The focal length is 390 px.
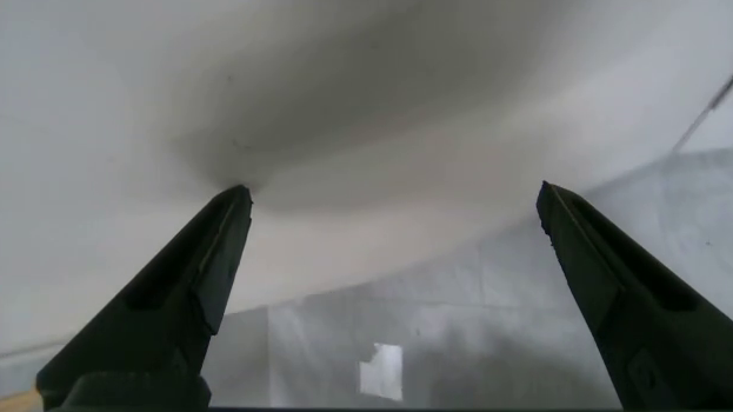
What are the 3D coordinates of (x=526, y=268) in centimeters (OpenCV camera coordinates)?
(28.1, 11.1, 67.3)

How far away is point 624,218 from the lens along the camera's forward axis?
23.24 inches

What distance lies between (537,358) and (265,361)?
0.634 metres

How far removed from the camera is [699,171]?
21.40 inches

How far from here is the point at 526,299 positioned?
0.673 meters

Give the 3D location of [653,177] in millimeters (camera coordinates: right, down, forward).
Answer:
(431, -43, 571)

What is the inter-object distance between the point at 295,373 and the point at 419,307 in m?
0.402

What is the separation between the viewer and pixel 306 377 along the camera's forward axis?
0.954m

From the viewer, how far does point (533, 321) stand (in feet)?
2.181

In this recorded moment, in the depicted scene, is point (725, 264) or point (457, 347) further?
point (457, 347)

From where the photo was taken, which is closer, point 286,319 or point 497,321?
point 497,321

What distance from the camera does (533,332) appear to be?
0.664 metres

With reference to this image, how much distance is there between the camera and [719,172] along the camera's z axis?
20.96 inches

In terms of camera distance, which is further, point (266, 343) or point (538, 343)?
point (266, 343)

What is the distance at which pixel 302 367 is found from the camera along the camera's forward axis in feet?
3.147

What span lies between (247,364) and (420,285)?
46.7 cm

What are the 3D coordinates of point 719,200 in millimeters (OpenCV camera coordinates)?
(494, -7, 532)

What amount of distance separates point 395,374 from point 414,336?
4.05 inches

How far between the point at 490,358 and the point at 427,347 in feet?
0.413

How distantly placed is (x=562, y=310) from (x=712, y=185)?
27.8cm

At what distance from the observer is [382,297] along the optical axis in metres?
0.836
